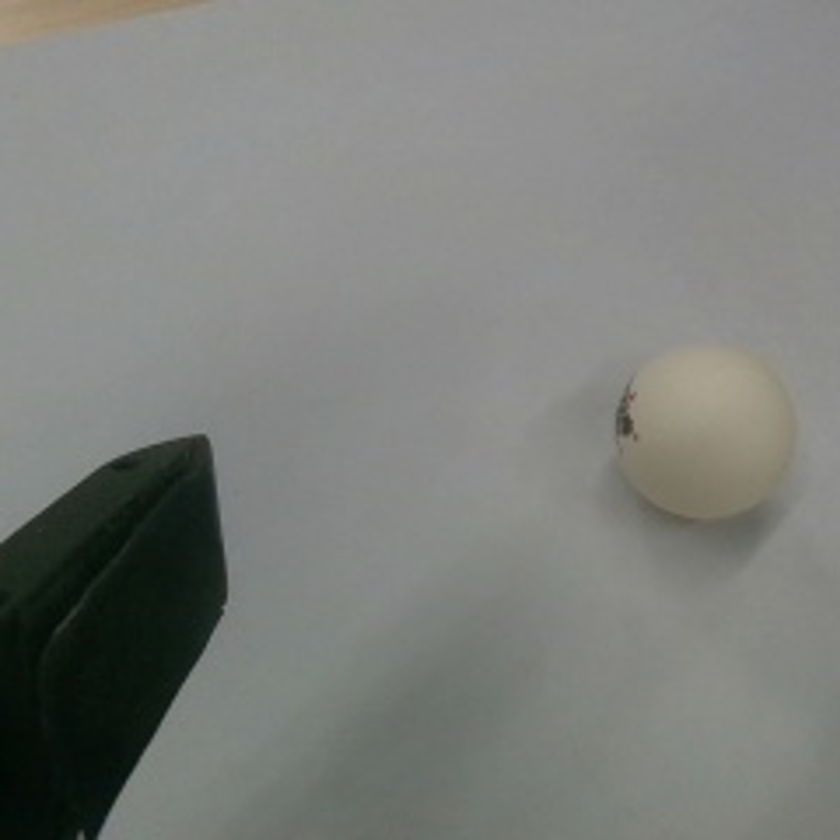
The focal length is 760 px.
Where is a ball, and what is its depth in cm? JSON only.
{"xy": [701, 428], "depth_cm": 15.8}
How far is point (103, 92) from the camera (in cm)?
26.8
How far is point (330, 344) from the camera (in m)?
0.206
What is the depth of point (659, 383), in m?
0.163
